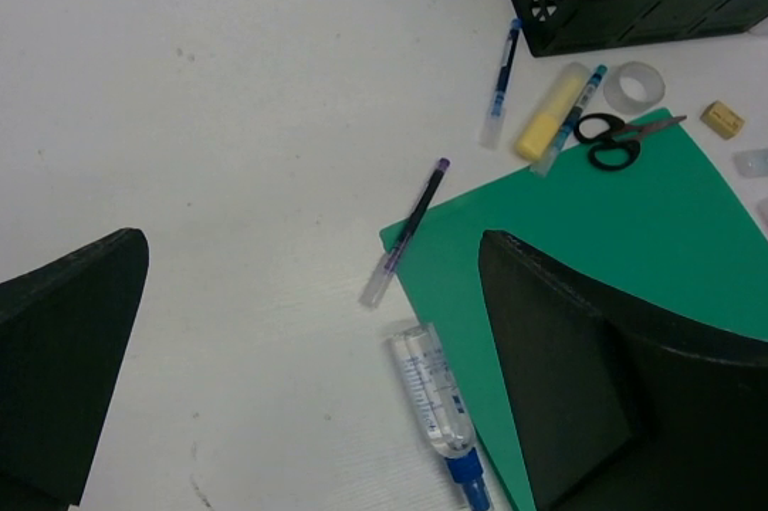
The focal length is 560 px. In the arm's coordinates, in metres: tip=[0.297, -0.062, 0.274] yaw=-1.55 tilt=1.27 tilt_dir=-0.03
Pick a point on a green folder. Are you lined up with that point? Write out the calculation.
Green folder: at (659, 229)
Where the gripper would land, going straight down: (271, 343)
Offset right in the image: about 0.330 m
Offset up in the image: about 0.095 m
Image right, in the arm's axes = (cos(yaw), sin(yaw)) = (cos(-1.55), sin(-1.55)) = (0.021, -1.000)
Image up, in the arm's axes = (-sin(yaw), cos(yaw)) = (1.000, 0.021)
Move = offset right * image right + offset up * image up = 0.330 * (0.021, -1.000) + 0.095 * (1.000, 0.021) = (0.102, -0.328) m
New position = tip + move = (0.297, -0.062) + (0.102, -0.328) = (0.399, -0.390) m
Length of the move = sqrt(0.102^2 + (-0.328)^2) = 0.343 m
Lined up (within 0.02 m)? 0.343 >= 0.02, so no
